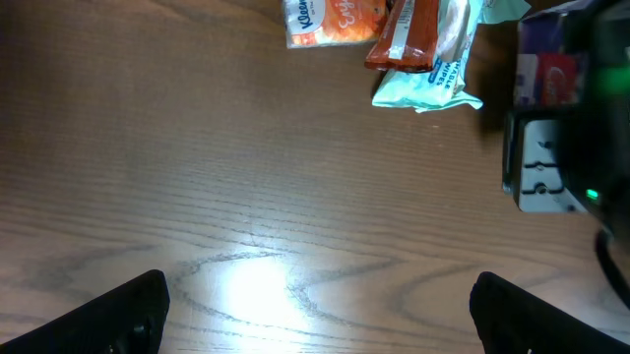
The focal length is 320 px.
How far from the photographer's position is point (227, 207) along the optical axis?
27.1cm

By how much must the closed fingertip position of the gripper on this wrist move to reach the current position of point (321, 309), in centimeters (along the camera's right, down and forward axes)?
(0.4, 9.1, 20.7)

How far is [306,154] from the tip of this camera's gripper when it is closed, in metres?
0.18

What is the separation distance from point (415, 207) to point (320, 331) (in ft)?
0.49

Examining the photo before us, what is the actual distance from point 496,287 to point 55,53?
304 mm

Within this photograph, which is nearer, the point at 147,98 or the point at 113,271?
the point at 147,98

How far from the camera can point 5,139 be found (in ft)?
0.78

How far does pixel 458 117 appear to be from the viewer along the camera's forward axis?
28.3 centimetres

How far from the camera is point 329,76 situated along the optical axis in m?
0.26

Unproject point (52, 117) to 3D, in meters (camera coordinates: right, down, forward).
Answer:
(-0.200, -0.045, 0.238)

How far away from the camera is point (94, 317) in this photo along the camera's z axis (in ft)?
0.23

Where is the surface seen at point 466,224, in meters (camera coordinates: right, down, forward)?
(0.142, 0.045, 0.306)

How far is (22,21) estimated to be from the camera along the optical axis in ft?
0.73

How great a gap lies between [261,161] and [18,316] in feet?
0.79

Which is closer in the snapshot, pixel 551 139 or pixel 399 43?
pixel 551 139

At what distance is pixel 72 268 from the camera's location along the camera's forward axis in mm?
263

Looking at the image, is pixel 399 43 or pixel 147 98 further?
pixel 147 98

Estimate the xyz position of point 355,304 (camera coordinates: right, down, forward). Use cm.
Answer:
(3.6, 12.2, 30.6)

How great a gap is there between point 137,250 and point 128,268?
0.061 feet

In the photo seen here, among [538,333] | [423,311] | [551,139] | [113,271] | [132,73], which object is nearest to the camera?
[538,333]

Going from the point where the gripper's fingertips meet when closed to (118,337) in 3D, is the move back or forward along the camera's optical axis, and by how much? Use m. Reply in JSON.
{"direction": "back", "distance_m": 0.017}

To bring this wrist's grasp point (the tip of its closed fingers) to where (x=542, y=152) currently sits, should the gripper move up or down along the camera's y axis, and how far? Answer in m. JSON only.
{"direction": "up", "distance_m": 0.049}

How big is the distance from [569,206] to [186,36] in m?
0.29

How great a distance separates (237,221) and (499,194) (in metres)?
0.25

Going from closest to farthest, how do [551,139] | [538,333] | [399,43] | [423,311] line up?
1. [538,333]
2. [551,139]
3. [399,43]
4. [423,311]

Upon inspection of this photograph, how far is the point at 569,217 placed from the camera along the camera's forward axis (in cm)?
32.1

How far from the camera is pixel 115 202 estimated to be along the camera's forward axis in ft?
0.84
